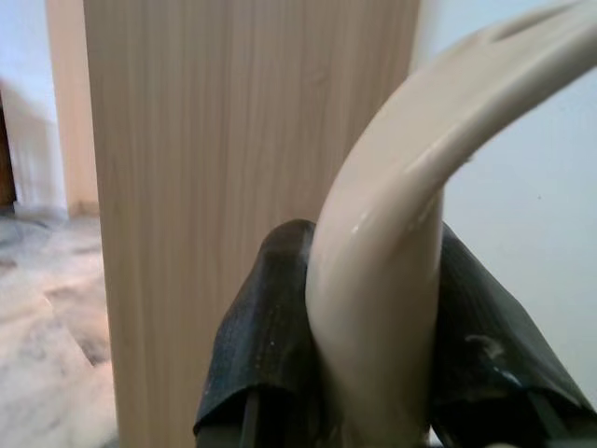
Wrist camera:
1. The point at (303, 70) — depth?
52 cm
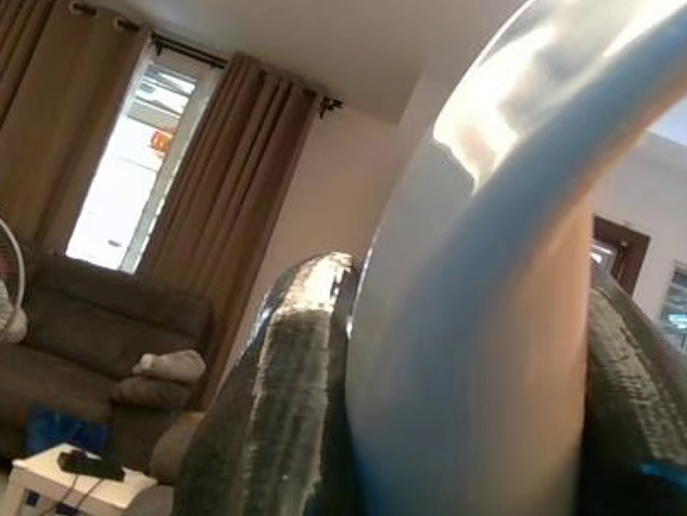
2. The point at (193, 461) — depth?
6 cm
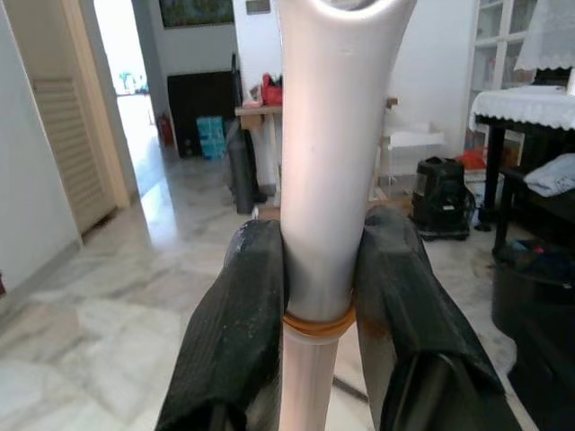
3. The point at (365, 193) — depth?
8 cm
